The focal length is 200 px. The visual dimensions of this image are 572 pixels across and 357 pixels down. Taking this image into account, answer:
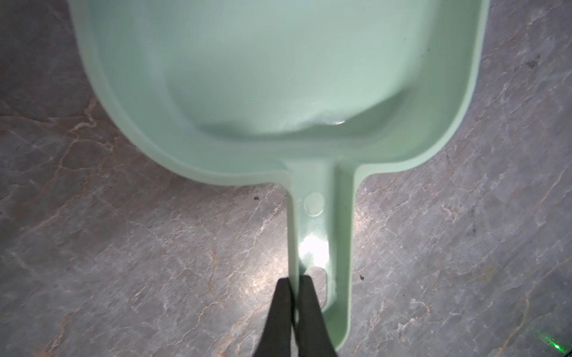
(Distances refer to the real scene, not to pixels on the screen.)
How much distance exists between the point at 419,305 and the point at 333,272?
0.526 ft

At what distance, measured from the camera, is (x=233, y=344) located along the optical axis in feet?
0.518

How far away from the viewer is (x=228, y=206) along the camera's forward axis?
13.9 cm

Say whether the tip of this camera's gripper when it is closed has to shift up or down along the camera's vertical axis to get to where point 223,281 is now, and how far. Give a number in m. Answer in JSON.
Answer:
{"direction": "down", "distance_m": 0.022}

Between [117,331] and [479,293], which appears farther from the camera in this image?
[479,293]

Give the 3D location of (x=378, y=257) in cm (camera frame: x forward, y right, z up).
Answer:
(17.2, 7.6, -6.6)

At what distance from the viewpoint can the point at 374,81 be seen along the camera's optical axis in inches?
4.38

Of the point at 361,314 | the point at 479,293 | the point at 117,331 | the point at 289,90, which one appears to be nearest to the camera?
the point at 289,90

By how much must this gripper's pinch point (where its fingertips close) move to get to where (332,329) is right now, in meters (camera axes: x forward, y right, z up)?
(0.000, 0.021, -0.016)

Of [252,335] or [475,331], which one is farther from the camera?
[475,331]

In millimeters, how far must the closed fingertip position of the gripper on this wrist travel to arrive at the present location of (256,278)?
67

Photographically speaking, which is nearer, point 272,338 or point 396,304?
point 272,338

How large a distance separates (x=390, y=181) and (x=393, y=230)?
0.132ft

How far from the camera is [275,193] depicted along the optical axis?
14.4cm

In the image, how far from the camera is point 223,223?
0.461ft

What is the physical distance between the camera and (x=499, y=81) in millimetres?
168

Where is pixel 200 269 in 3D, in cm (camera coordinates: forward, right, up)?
(14.3, -6.3, -6.2)

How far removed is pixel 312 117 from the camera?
4.38 inches

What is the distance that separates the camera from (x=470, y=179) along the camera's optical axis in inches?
7.05

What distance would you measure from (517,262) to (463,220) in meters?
0.096

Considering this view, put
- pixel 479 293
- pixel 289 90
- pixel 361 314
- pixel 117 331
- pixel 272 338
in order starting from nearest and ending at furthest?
pixel 272 338 → pixel 289 90 → pixel 117 331 → pixel 361 314 → pixel 479 293

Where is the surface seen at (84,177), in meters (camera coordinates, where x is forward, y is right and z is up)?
(0.119, -0.122, -0.001)

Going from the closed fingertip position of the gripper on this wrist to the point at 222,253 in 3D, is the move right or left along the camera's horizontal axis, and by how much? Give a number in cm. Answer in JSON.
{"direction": "left", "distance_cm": 4.7}

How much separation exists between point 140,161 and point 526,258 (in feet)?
1.197

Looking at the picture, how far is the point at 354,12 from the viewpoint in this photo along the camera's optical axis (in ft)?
0.342

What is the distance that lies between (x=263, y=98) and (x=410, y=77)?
80 mm

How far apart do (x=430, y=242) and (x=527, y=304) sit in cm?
16.7
